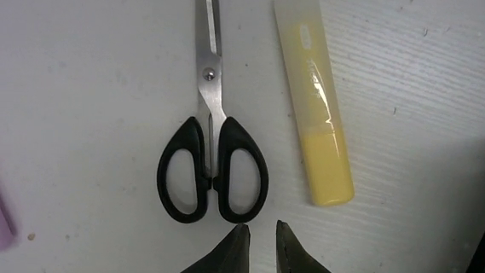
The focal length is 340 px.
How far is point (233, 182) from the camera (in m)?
0.202
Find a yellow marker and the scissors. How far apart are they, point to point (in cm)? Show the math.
Yellow marker: at (298, 14), depth ≈ 18.1 cm
Scissors: at (210, 135), depth ≈ 19.5 cm
Offset across the image ≈ 8.0 cm
Depth offset = 19.5 - 18.1 = 1.4 cm
Distance = √(offset across the image² + depth offset²) = √(8.0² + 1.4²) = 8.1 cm
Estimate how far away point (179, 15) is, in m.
0.187
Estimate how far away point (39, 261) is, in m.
0.219
